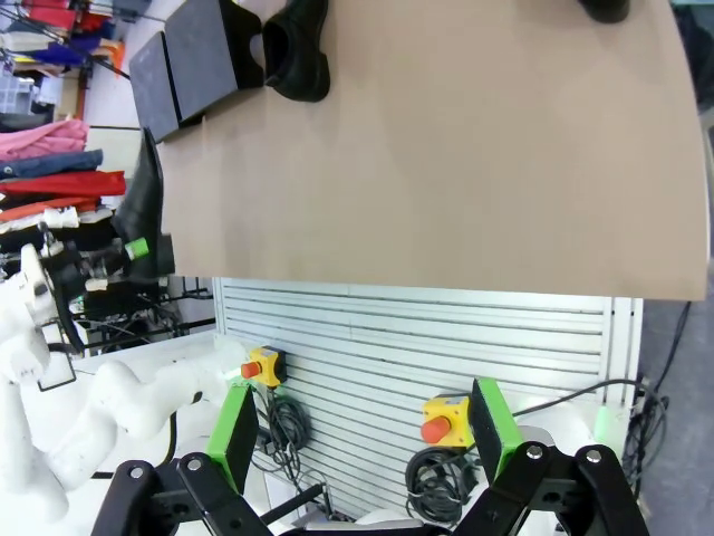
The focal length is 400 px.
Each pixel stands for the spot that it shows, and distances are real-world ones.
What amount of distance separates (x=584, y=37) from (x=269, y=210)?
1.868 ft

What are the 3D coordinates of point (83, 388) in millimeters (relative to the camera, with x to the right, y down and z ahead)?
(-822, 337, 990)

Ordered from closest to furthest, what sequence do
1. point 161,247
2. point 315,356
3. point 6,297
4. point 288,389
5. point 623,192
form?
point 623,192 < point 6,297 < point 161,247 < point 315,356 < point 288,389

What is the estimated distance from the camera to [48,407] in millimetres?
923

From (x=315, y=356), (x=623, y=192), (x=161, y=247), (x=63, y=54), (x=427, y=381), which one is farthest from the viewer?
(x=63, y=54)

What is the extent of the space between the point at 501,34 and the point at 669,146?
237 mm

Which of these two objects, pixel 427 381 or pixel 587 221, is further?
pixel 427 381

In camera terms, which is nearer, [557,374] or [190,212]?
[557,374]

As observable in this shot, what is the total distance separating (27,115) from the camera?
177.99 inches

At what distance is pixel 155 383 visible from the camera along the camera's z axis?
85.5cm

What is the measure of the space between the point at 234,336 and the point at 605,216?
3.197 feet

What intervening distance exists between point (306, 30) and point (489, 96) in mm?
289

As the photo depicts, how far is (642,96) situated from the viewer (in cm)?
31.9

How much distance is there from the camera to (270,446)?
101.4 cm

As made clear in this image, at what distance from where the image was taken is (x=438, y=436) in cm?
58.4

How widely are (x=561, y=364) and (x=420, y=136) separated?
0.390 meters

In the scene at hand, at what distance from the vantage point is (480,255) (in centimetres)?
47.3

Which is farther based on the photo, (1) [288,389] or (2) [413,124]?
(1) [288,389]

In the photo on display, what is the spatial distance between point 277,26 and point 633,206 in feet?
1.731

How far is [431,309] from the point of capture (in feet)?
2.247

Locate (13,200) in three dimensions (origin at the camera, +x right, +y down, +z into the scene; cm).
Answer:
(-160.2, -35.4, 137.6)

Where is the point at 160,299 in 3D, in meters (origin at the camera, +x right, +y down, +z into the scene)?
(-1.657, 0.200, 3.141)

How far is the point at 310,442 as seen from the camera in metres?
0.954
